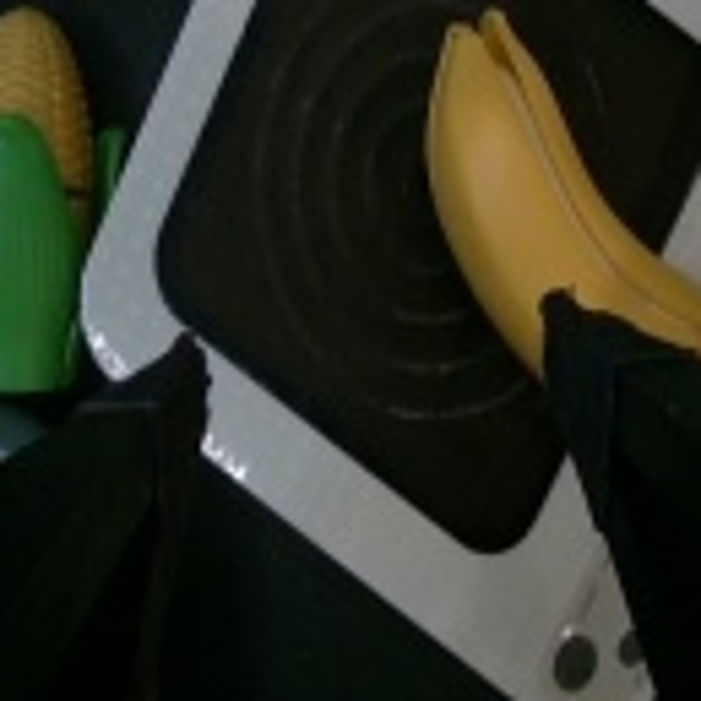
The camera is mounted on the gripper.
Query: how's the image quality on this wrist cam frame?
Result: It's dim and fairly blurry, with low detail.
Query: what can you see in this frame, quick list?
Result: A banana, a corn cob with a green husk, a flat device with a black top and silver-grey rim, and two dark gripper fingers.
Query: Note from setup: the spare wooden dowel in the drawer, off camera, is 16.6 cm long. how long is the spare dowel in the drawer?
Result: 16.6 cm
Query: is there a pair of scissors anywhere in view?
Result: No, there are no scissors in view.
Query: Is the banana at (529, 187) in front of the surface at (616, 660), as seen from the camera? Write 1 for yes and 0 for no.
Result: 1
